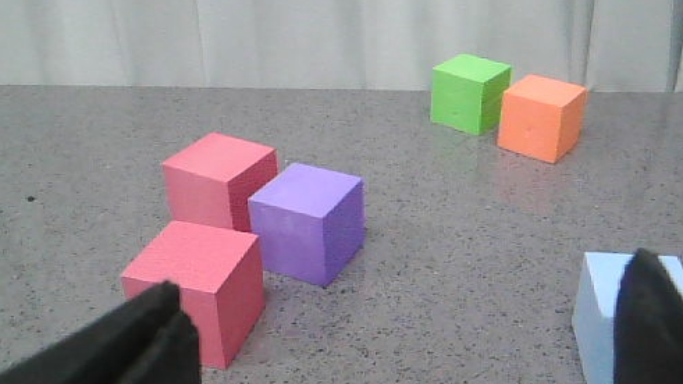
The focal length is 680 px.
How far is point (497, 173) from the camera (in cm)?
63.4
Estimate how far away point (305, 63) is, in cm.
77.9
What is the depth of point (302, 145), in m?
0.671
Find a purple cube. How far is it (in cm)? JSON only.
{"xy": [308, 220], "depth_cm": 45.9}
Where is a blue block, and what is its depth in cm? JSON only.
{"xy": [600, 316], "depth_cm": 38.4}
